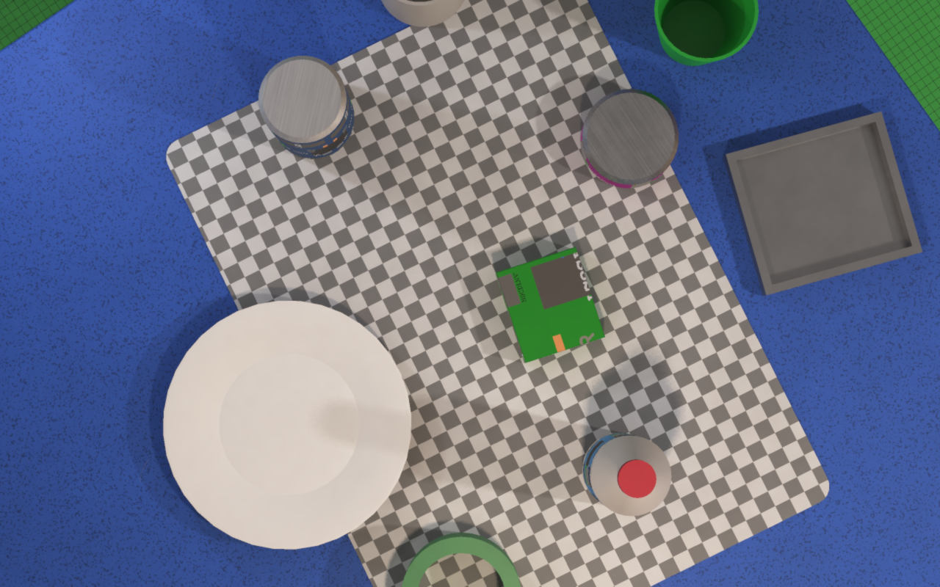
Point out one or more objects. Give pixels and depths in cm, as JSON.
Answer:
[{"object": "can", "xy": [629, 138], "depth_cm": 156.7}]

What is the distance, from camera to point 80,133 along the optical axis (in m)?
1.605

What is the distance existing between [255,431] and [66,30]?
40.0 cm

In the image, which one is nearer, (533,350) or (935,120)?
(533,350)

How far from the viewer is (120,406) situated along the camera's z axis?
159.1 centimetres

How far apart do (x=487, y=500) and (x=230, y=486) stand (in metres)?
0.227

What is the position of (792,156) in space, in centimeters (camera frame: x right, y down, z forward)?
(28.8, -12.3, 160.0)

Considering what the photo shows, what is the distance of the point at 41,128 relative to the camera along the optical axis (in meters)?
1.605

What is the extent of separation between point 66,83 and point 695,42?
567 mm

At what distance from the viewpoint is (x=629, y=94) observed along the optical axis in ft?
5.149

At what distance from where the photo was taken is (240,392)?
158.6 cm

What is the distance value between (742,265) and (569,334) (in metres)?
0.171

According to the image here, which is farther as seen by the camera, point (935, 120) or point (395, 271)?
point (935, 120)

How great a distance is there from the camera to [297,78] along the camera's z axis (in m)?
1.495

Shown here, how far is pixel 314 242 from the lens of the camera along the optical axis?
5.241 ft

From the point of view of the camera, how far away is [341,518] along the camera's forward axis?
1.567 m

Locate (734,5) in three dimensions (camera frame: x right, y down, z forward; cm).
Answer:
(23.2, -25.3, 156.6)
